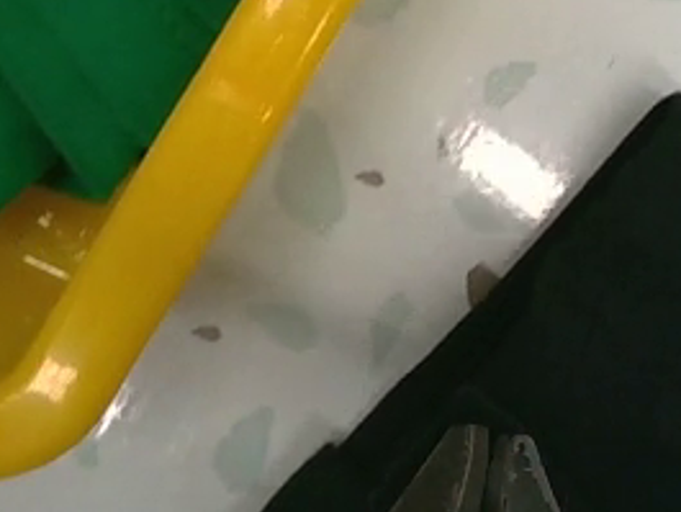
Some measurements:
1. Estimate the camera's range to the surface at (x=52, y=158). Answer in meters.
About 0.169 meters.
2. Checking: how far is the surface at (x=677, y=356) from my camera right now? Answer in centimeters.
About 19.6 centimeters.
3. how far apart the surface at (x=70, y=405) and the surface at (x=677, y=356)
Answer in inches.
About 4.7 inches.
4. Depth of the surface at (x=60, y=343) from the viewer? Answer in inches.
About 5.2 inches.
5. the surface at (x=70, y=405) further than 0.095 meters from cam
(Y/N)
Y.
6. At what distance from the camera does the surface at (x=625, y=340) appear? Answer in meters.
About 0.195 meters.
